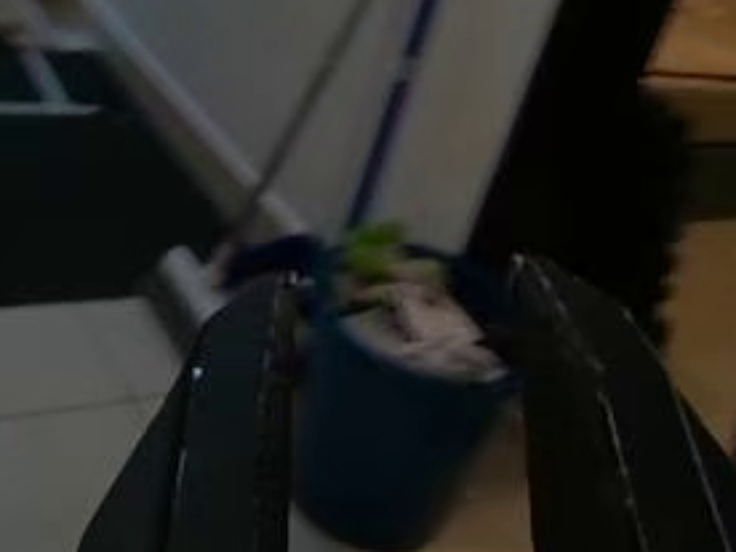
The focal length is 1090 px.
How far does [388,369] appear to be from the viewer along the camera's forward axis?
3.973ft

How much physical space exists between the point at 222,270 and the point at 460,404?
493mm

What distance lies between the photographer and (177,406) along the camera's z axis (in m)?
0.094

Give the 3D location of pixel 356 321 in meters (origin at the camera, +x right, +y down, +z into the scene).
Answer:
(-0.015, 0.050, 1.270)

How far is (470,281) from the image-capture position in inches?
56.14

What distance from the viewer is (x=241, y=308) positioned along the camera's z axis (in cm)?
11.5

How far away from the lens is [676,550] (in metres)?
0.076

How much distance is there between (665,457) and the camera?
0.274 ft

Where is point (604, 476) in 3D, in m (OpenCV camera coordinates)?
(0.017, 0.015, 0.084)

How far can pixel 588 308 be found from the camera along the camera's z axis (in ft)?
0.365

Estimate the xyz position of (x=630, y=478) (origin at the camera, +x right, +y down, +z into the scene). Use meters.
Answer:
(0.019, 0.014, 0.081)

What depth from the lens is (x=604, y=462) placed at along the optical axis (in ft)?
0.278

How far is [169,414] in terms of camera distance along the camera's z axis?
0.307ft

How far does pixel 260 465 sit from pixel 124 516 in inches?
0.51
